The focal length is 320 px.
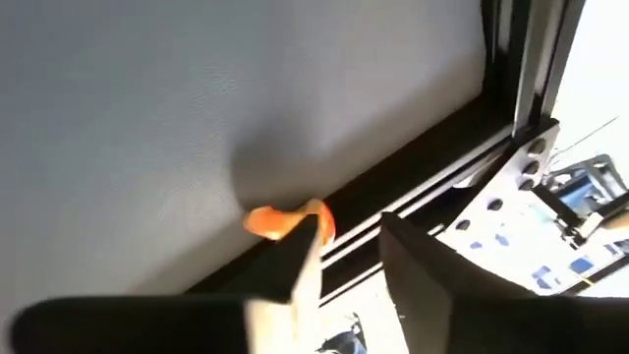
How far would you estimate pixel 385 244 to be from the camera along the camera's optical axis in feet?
0.313

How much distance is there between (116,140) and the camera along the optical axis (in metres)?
0.086

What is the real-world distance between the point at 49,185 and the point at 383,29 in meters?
0.106

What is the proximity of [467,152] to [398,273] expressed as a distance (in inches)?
2.82

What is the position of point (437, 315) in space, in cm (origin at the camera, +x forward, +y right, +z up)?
(6.5, 2.5, -2.8)

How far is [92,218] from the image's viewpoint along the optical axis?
102mm

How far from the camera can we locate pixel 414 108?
0.126 m

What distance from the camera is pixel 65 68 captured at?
0.228 ft

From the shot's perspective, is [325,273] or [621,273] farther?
[621,273]

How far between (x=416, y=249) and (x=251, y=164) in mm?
63

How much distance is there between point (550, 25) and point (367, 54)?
0.058m

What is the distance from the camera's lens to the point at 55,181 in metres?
0.087

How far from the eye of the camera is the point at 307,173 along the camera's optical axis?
129 millimetres

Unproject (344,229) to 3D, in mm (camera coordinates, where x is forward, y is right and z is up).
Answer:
(139, 13, -23)

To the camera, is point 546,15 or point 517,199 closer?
point 546,15

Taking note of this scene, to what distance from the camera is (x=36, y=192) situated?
0.088 metres

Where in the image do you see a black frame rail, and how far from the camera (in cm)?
(413, 187), 13.4 cm

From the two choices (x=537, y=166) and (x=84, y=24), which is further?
(x=537, y=166)
